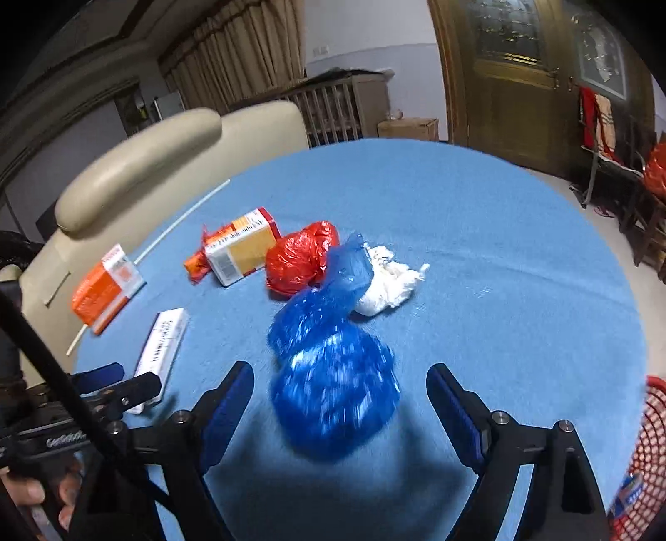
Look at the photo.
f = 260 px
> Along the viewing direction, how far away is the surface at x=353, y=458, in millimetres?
140 millimetres
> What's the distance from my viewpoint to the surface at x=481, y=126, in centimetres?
171.2 centimetres
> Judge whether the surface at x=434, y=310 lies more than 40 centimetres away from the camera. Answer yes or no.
No
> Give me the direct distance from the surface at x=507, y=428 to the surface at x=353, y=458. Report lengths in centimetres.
10.9 centimetres
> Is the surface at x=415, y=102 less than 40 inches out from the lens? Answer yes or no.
No
